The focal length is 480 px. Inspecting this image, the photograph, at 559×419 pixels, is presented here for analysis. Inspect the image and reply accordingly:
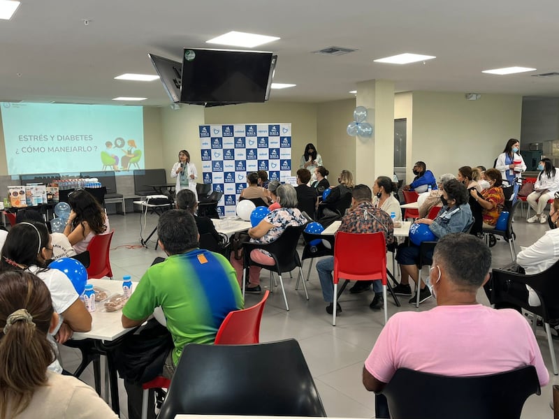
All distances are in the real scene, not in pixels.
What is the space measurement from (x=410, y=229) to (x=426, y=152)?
24.9ft

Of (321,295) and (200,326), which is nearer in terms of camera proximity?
(200,326)

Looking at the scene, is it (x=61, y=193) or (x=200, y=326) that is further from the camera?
(x=61, y=193)

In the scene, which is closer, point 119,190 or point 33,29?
point 33,29

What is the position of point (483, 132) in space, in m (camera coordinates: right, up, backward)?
(5.51, 2.08, -13.01)

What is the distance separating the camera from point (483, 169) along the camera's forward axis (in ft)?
32.9

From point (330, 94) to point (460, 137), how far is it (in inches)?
147

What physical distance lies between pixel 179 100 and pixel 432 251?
3480 mm

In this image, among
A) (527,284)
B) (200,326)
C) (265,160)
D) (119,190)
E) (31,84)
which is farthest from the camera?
(119,190)

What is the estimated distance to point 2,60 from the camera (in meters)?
6.33

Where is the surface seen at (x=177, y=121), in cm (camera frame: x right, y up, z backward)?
(-279, 240, -1322)

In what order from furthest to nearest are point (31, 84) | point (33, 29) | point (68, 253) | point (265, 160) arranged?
point (265, 160)
point (31, 84)
point (33, 29)
point (68, 253)

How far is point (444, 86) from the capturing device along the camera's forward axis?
1059cm

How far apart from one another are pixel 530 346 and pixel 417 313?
16.5 inches

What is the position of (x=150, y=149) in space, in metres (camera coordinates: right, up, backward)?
(-3.69, 1.73, -13.82)

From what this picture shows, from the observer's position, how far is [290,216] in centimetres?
486

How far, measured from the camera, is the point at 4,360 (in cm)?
120

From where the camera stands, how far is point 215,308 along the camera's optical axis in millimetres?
2420

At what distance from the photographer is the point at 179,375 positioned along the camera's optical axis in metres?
1.87

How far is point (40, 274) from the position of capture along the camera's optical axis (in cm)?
238

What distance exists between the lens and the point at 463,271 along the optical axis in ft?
6.07

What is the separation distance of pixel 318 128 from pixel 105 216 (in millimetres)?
10215

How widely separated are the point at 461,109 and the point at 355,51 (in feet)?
23.8
